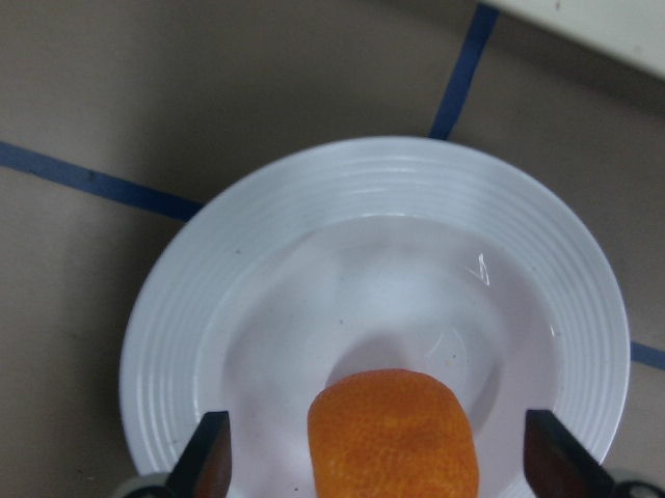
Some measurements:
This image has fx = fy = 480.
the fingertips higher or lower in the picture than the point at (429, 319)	lower
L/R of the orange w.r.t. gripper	right
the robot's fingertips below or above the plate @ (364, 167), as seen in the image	below
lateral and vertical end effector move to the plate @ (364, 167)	left: 0 inches; up: 3 inches
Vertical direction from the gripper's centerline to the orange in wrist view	down
